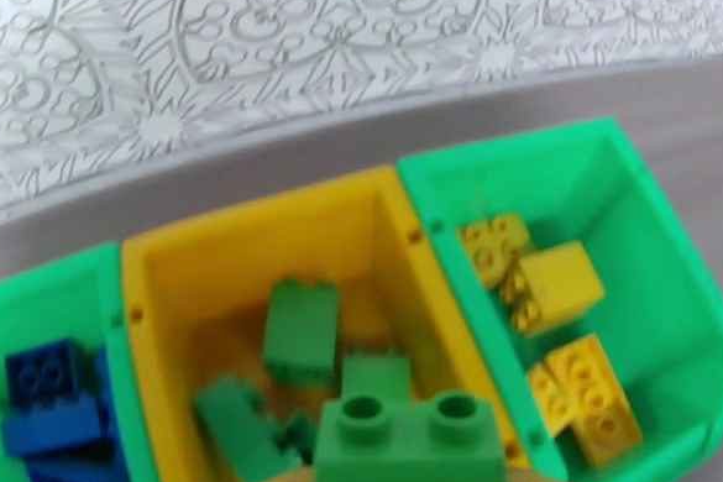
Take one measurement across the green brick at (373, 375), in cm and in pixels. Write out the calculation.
True span ≈ 3.1 cm
Endpoints: (341, 374), (409, 377)
Apparent span = √((409 - 341)² + (377 - 374)²) = 68 px
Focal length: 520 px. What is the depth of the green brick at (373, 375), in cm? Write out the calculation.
Distance = focal length × true span / apparent span = 520 × 3.1 / 68 = 23.7 cm
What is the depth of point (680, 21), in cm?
38.6
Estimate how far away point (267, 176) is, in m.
0.302
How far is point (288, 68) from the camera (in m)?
0.307
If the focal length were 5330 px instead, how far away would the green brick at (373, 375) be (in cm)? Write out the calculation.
Distance = focal length × true span / apparent span = 5330 × 3.1 / 68 = 243.0 cm
